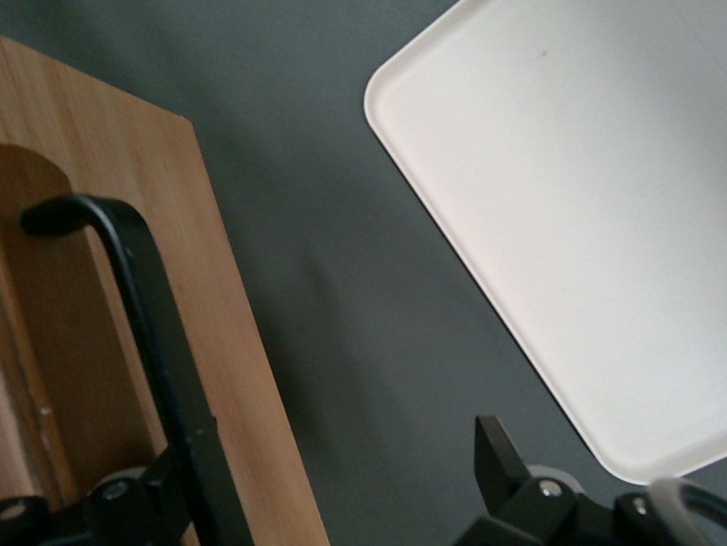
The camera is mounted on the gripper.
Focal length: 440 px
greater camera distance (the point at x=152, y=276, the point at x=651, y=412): the point at x=651, y=412
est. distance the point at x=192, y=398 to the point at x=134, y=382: 2.0 inches
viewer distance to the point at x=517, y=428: 13.9 inches
